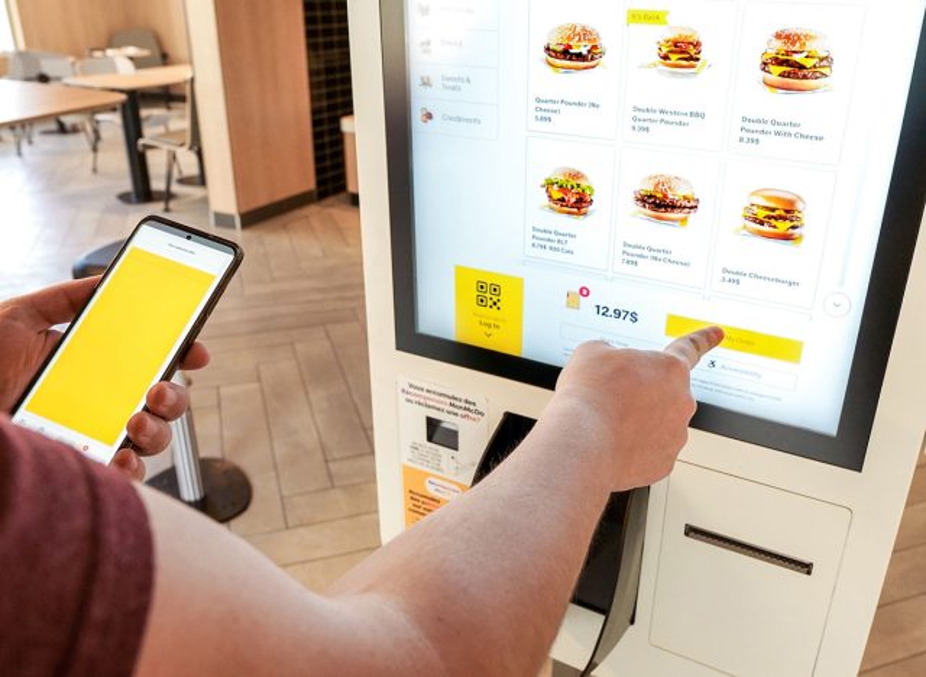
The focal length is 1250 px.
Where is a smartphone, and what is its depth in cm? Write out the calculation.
Pixel: (129, 334)
Edge pixels: (54, 439), (207, 233)
Apparent size = √((207 - 54)² + (439 - 233)²) = 257 px
Real size ≈ 14.0 cm
Depth = focal length · real size / apparent size = 1250 · 14.0 / 257 = 68.1 cm
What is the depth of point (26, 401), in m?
0.680
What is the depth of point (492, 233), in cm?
65.7
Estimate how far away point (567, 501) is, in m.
0.486
